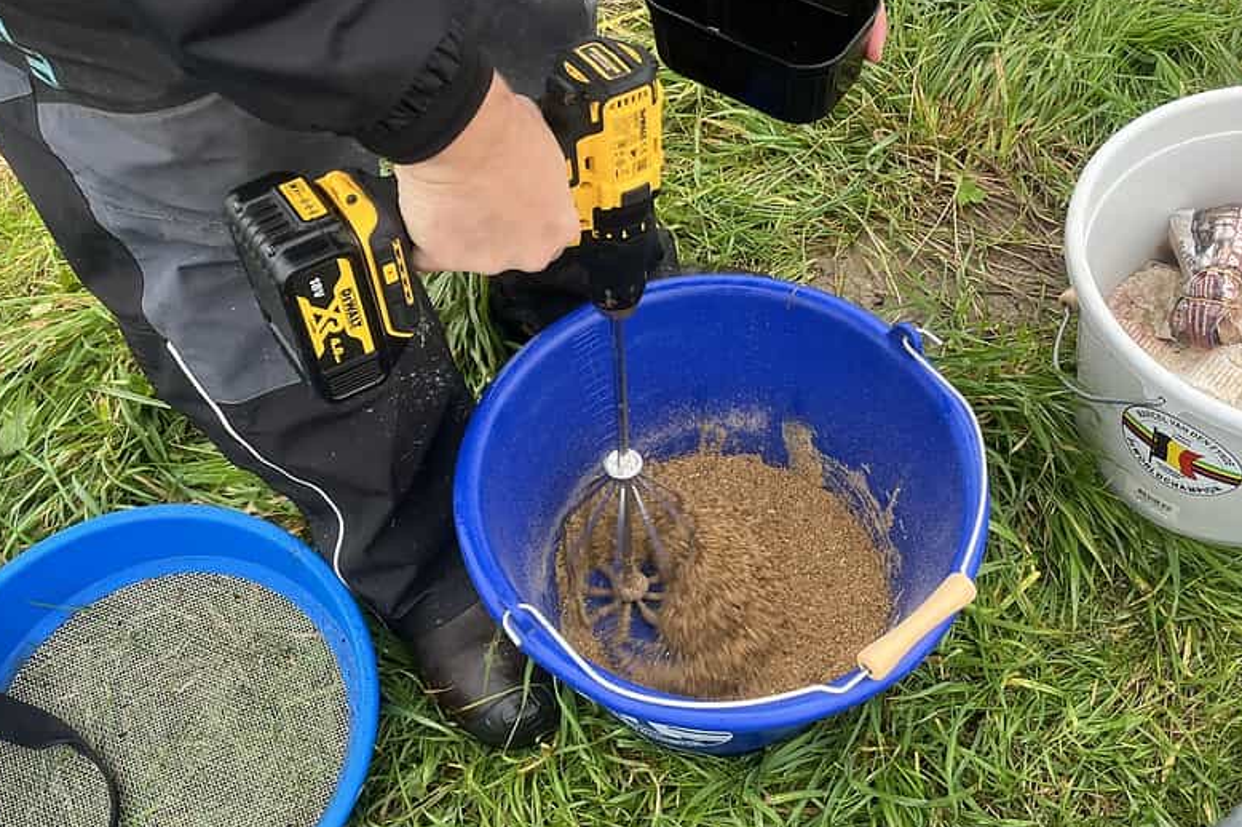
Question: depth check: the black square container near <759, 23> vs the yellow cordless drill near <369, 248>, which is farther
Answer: the black square container

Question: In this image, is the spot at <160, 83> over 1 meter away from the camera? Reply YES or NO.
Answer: NO

